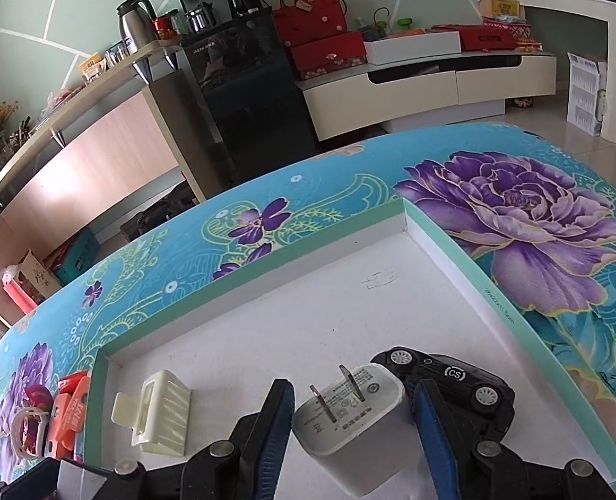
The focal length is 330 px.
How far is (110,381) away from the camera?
9.12 inches

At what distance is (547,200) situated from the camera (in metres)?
0.224

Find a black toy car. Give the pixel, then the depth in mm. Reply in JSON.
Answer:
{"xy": [451, 388], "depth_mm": 120}

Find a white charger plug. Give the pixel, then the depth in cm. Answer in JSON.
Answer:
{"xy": [355, 429], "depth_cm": 9.2}

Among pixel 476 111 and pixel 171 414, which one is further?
pixel 476 111

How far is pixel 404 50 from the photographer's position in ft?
3.700

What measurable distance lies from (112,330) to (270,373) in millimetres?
212

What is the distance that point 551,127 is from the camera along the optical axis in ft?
3.834

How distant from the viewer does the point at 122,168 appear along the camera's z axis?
4.224 feet

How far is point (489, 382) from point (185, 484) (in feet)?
0.406

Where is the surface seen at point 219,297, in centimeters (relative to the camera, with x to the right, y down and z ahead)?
(-6.9, 3.5, 24.5)

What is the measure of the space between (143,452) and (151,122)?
1.359 meters

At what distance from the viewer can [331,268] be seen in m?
0.246

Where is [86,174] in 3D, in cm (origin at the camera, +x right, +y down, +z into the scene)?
(-104.2, -39.5, 124.3)

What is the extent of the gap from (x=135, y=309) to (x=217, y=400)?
16.7 centimetres

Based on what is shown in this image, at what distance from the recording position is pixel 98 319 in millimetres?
318

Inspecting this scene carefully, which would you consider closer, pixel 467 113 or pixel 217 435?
pixel 217 435

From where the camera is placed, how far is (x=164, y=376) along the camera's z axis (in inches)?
7.27

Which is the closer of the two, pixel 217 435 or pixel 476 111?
pixel 217 435

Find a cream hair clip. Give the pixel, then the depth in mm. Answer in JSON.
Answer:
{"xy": [158, 414], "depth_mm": 165}
